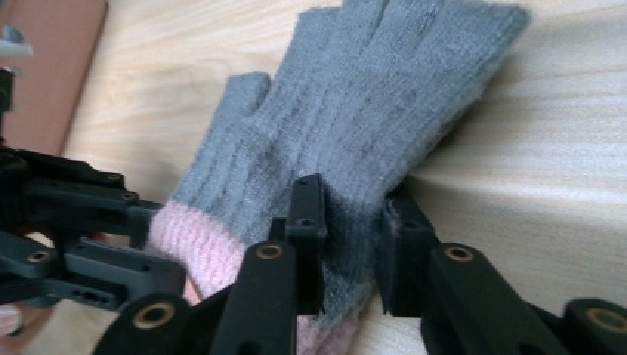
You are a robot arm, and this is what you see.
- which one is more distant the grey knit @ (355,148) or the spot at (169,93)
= spot at (169,93)
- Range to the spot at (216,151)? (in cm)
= 13.9
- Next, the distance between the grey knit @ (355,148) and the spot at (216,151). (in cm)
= 6.9
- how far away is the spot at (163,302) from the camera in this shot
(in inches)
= 2.2
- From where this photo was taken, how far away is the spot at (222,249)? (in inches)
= 4.2
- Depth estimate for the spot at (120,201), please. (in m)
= 0.148
